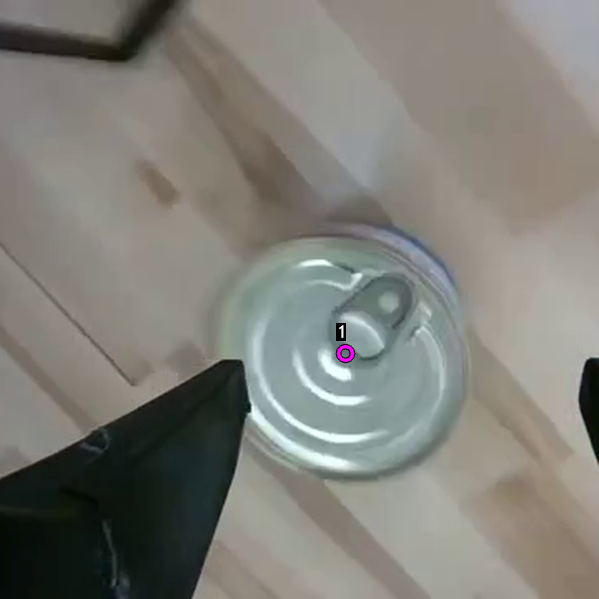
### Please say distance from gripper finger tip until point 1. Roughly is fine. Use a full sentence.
The Euclidean distance from the gripper fingertips to point 1 is 104 mm.

